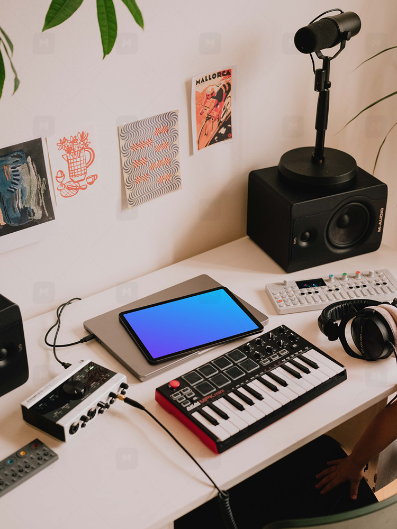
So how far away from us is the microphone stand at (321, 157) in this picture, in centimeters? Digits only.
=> 169.7
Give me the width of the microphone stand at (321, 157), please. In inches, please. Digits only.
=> 5.6
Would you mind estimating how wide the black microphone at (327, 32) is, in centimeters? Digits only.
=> 5.6
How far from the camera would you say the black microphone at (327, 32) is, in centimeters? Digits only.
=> 155.6
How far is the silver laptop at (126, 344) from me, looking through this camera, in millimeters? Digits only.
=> 1500
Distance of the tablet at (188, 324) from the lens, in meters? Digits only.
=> 1.533
